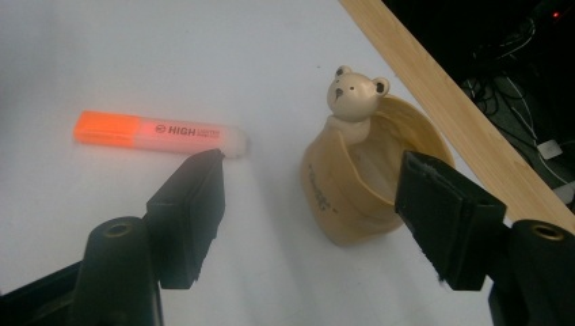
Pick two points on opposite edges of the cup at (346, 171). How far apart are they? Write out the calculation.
Physical size ≈ 9.2 cm
Endpoints: (312, 210), (407, 103)
Size in the image = √((407 − 312)² + (210 − 103)²) = 143 px
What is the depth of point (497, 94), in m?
1.440
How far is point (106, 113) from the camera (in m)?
0.215
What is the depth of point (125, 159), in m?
0.213
